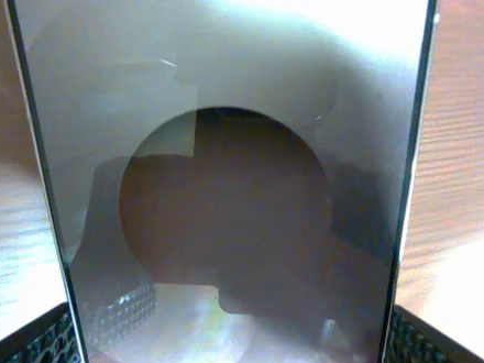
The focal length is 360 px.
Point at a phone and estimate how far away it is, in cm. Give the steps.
Pixel: (226, 110)
Edges: (46, 198), (408, 198)
Size in the image = 408 − 46 = 362 px
Physical size ≈ 7.8 cm
Depth = focal length × physical size ÷ size in the image = 360 × 7.8 ÷ 362 = 7.8 cm
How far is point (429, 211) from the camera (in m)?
0.234
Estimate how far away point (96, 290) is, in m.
0.085
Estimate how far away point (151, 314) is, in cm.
8.7
